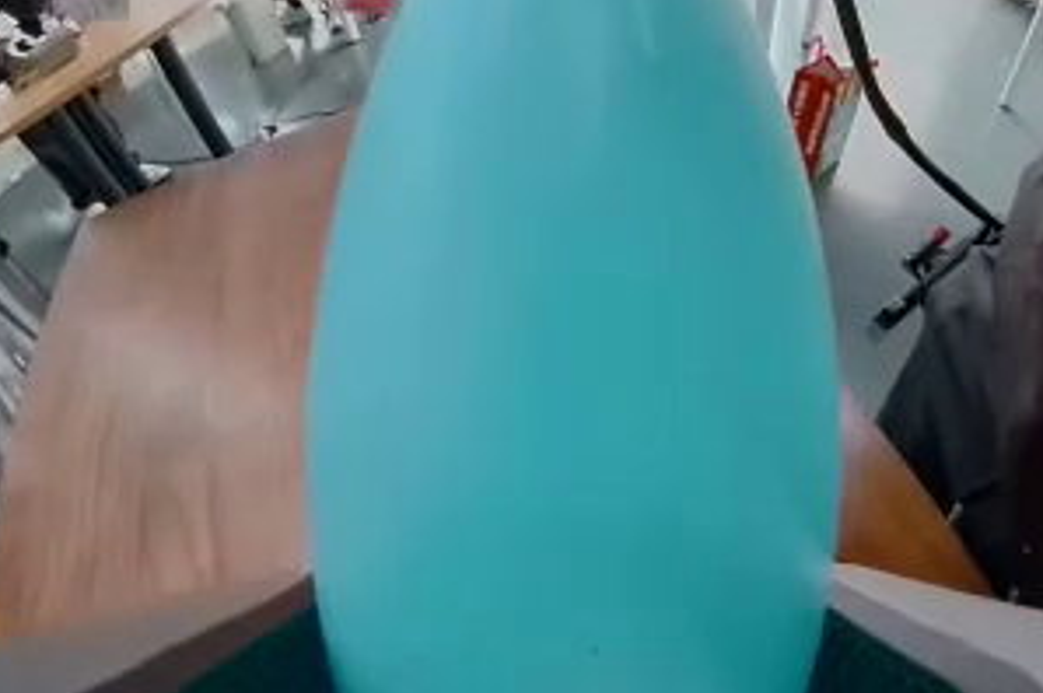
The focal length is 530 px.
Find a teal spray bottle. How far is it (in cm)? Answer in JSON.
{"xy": [575, 456], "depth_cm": 6.5}
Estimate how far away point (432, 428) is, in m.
0.067
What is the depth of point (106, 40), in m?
1.017
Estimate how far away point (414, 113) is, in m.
0.069
